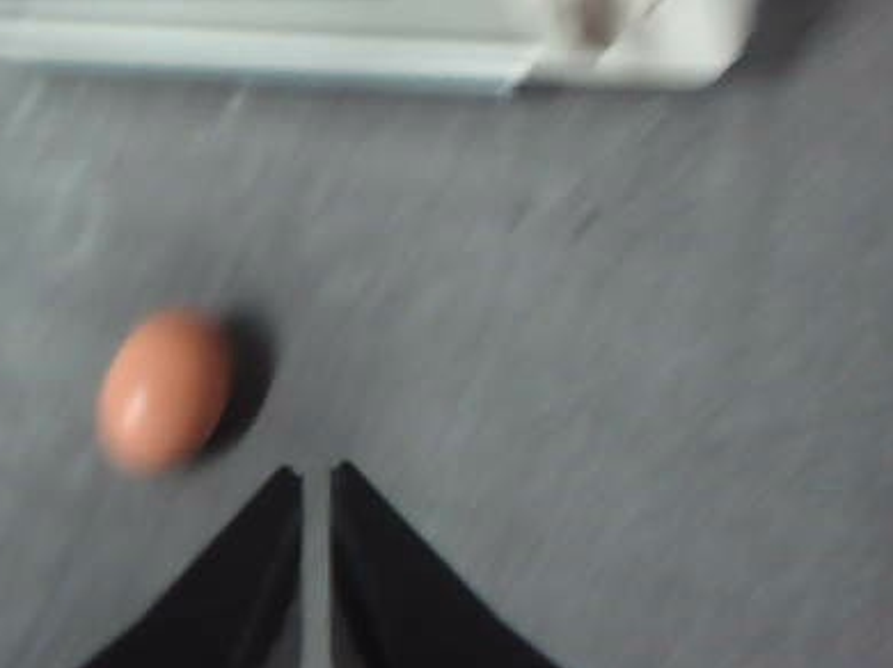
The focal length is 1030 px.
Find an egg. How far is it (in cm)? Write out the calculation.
Location: (168, 378)
Endpoints: (126, 469), (202, 316)
Span in pixels = sqrt((202 - 126)^2 + (469 - 316)^2) = 171 px
Real span ≈ 6.0 cm
Depth = focal length * real span / span in pixels = 1030 * 6.0 / 171 = 36.1 cm
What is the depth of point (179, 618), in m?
0.09
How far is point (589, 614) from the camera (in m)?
0.30
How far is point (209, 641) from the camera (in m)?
0.08
